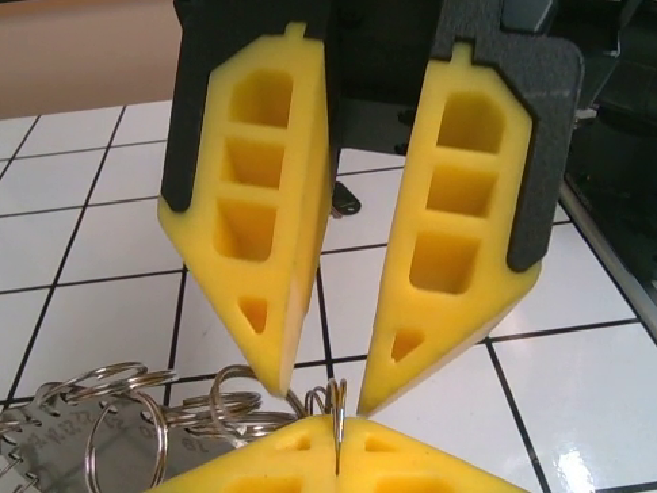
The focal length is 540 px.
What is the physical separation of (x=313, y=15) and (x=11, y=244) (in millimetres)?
439

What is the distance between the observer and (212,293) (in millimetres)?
93

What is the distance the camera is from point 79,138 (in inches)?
22.50

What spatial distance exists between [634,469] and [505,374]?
3.11 inches

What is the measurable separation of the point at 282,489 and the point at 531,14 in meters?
0.09

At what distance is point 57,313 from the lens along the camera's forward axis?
1.257 ft

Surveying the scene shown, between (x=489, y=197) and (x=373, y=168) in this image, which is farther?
(x=373, y=168)

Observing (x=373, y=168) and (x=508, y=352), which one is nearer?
(x=508, y=352)

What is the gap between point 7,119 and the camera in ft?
2.22

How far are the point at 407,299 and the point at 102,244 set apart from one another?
0.40 m

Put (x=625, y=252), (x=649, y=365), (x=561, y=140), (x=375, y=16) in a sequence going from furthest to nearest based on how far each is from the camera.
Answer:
(x=625, y=252)
(x=649, y=365)
(x=375, y=16)
(x=561, y=140)

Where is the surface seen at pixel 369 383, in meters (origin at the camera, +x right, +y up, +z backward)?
(0.007, -0.023, -0.091)

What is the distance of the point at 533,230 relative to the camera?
0.292ft

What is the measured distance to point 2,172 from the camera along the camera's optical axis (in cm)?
53.4

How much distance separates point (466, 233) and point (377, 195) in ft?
1.21

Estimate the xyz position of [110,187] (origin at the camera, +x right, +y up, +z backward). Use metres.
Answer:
(-0.203, 0.055, -0.498)

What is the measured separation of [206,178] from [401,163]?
41.0 centimetres

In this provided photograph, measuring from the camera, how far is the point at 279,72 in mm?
96

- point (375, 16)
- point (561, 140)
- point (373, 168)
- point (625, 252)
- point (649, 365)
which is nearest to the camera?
point (561, 140)

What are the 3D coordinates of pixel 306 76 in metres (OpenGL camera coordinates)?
(-0.004, 0.030, -0.095)

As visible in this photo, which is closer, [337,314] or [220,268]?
[220,268]

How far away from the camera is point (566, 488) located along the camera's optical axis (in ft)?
0.87

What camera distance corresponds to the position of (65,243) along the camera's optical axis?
1.452ft
